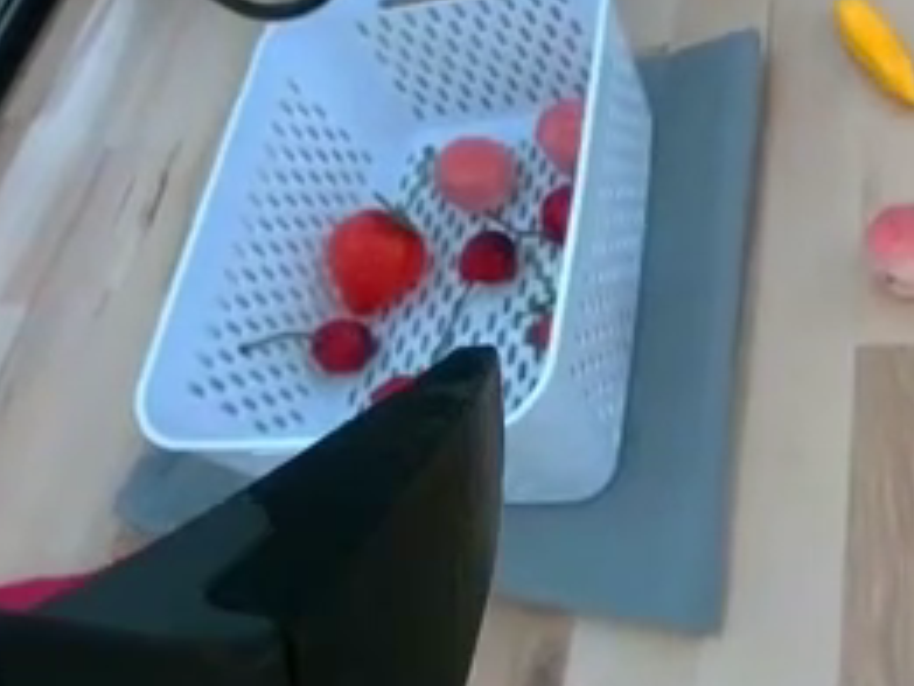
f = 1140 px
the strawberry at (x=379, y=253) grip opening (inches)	1.5
